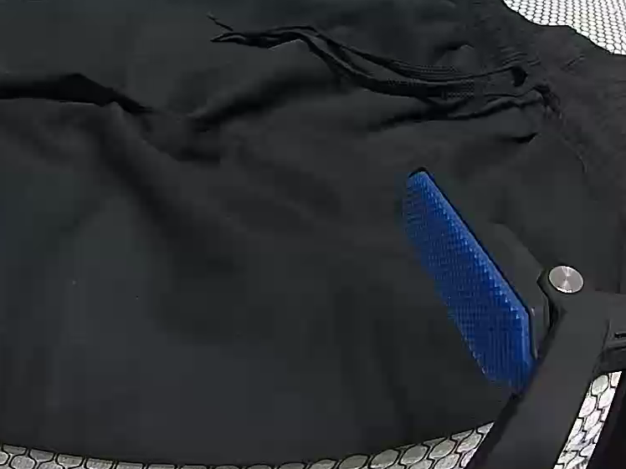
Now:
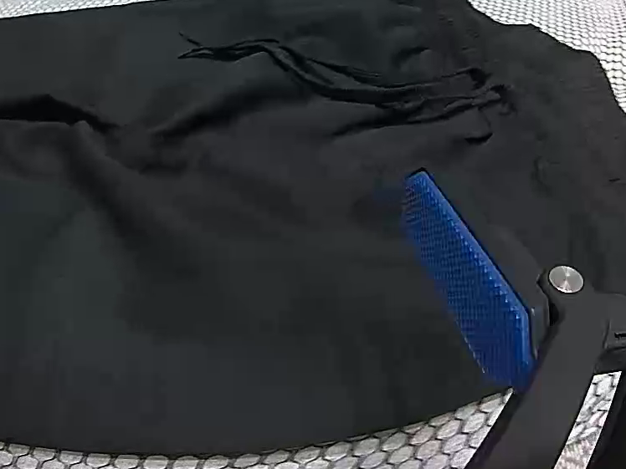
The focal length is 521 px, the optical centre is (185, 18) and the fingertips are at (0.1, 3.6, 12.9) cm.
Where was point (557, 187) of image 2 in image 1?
[600, 191]
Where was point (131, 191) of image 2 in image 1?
[166, 178]
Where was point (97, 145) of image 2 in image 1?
[131, 129]
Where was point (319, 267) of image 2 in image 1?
[362, 266]
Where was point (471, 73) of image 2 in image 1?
[512, 72]
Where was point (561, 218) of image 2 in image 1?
[609, 222]
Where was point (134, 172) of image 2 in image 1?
[169, 159]
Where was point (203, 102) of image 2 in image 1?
[238, 88]
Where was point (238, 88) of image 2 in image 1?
[274, 75]
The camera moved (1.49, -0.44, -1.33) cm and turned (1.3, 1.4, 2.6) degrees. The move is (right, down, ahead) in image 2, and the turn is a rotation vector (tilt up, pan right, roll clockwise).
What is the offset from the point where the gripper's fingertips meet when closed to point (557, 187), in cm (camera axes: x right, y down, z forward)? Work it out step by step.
In image 1: (600, 191)
Lens distortion: too large to triangulate
Estimated depth: about 18.4 cm
Right of the camera: about 17.0 cm
Down from the camera: about 7.7 cm
Offset = (right, down, depth) - fingertips = (17.0, 7.7, 18.4) - (0.1, 3.6, 12.9) = (16.9, 4.1, 5.5) cm
Between the fingers? no
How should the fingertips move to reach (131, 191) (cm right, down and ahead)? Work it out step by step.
In image 1: (166, 178)
Lens distortion: small
Corrected for the turn = (166, 178) rotated by (-1.3, -1.4, -2.6) degrees = (161, 192)
Parallax in x = 161 - 131 = 30 px
Pixels from centre = 161 - 185 = -24 px
Depth = (focal length * move right - pixels from centre * move ahead) / parallax = (521 * 1.49 - (-24) * (-1.33)) / 30 = (776.29 - 31.92) / 30 = 744.37 / 30 = 24.8 cm
Right of the camera: about -2.6 cm
Down from the camera: about 8.6 cm
Offset = (right, down, depth) - fingertips = (-2.6, 8.6, 24.8) - (0.1, 3.6, 12.9) = (-2.7, 5.0, 11.9) cm
Between the fingers? no
